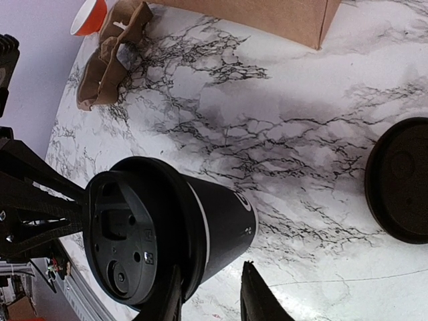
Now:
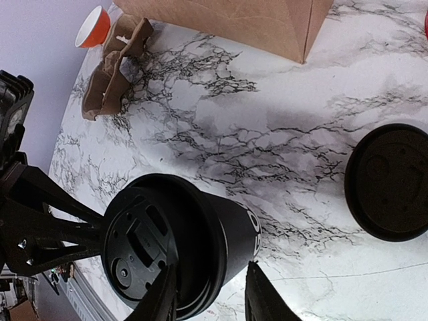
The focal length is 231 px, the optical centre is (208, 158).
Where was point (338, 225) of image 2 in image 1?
[357, 225]
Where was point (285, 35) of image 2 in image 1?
[302, 17]
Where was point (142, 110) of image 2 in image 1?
[140, 98]
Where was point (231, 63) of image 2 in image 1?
[239, 48]
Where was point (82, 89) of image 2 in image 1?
[77, 79]
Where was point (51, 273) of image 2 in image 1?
[48, 270]
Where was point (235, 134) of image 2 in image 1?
[244, 124]
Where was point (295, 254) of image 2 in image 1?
[310, 256]
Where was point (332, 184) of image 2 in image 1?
[351, 181]
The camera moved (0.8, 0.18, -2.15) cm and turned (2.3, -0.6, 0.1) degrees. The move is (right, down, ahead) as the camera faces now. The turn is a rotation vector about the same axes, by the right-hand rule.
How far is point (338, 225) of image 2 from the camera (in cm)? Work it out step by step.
In image 1: (357, 225)
Lens distortion: too large to triangulate
Estimated depth: about 16.2 cm
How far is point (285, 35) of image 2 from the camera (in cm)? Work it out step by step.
In image 1: (302, 17)
Lens distortion: too large to triangulate
Estimated depth: about 16.9 cm
